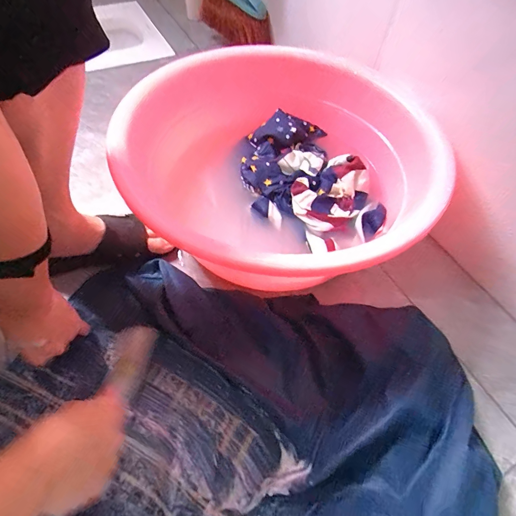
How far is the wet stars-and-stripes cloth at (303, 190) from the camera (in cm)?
57.2
